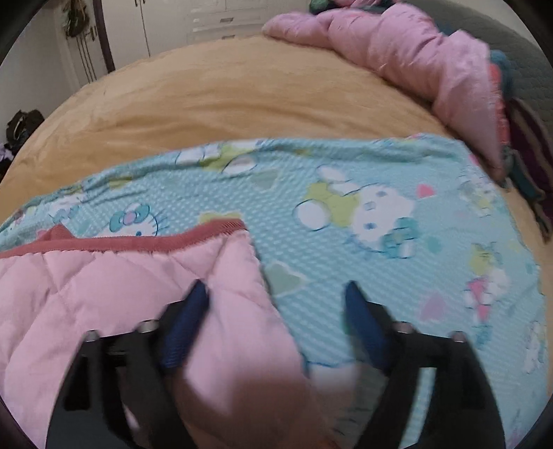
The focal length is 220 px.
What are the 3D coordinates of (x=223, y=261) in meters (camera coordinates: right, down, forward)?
(-0.034, 0.024, 0.134)

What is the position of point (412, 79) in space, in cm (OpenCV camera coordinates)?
(33.0, -35.5, 35.4)

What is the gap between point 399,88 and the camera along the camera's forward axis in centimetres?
43.6

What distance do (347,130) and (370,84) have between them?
302 mm

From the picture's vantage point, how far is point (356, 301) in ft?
0.334

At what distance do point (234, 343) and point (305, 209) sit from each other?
122mm

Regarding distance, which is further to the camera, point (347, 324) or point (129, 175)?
point (129, 175)

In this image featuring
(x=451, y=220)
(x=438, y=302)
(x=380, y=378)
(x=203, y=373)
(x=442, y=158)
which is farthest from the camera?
(x=442, y=158)

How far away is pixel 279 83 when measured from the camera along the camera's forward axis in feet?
1.218

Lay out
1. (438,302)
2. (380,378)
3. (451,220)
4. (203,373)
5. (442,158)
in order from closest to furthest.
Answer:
(203,373) < (380,378) < (438,302) < (451,220) < (442,158)

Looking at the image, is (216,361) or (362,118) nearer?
(216,361)

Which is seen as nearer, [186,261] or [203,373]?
[203,373]

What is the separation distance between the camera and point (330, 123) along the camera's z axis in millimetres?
271

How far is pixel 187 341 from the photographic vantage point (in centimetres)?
8.5

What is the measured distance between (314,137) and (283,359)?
9.29 inches

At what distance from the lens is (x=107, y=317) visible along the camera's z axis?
0.100m

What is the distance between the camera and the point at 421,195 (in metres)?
0.200

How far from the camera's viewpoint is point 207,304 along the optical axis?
0.374 feet

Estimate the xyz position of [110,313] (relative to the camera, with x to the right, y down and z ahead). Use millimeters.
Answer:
(-112, 59, 103)

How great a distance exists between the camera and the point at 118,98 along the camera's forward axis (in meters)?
0.401

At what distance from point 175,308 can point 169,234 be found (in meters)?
0.096

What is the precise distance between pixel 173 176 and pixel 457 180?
1.197ft

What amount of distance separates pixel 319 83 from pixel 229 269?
43.3 centimetres
